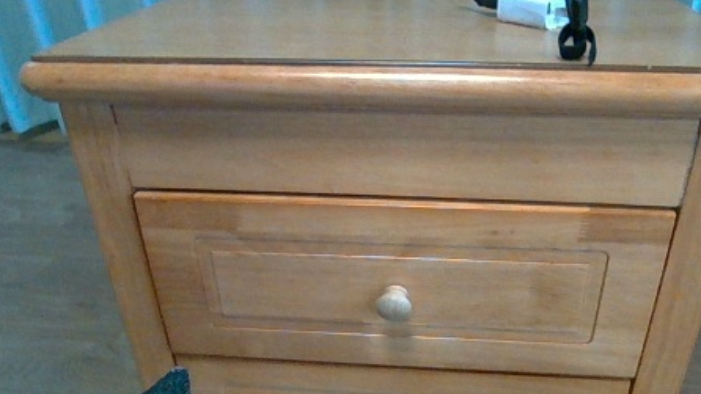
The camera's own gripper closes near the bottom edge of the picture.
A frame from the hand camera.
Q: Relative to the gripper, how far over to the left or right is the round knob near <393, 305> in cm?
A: Left 0.4 cm
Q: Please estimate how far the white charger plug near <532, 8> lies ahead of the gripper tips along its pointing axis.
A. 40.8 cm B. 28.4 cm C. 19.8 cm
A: A. 40.8 cm
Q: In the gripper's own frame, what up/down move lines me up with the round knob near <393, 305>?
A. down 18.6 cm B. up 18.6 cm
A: A. down 18.6 cm
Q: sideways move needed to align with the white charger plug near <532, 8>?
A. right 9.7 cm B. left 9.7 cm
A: A. right 9.7 cm
